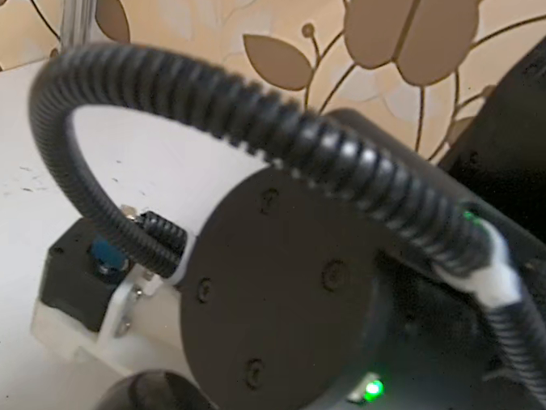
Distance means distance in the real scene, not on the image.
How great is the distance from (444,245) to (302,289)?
1.29 inches

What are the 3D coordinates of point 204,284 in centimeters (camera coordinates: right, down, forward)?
(-1.8, 1.9, 13.6)

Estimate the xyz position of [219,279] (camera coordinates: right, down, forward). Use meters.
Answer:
(-0.014, 0.017, 0.133)

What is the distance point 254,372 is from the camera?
120 millimetres

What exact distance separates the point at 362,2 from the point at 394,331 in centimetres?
66.1

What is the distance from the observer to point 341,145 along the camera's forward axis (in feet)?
0.285

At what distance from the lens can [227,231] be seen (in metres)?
0.136

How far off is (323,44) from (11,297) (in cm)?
52.3

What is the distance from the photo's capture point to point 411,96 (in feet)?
2.405

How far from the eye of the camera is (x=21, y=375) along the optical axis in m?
0.317

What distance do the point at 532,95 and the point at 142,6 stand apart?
73.7 cm

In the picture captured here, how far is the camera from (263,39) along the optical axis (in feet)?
2.528

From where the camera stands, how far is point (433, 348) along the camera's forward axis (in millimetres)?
120

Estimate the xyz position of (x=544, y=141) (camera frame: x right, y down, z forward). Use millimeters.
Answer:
(76, -16, 173)

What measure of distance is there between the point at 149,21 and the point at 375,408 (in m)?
0.794

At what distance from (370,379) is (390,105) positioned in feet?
2.183

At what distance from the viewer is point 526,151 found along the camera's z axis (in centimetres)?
17.7

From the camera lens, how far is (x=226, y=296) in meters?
0.130
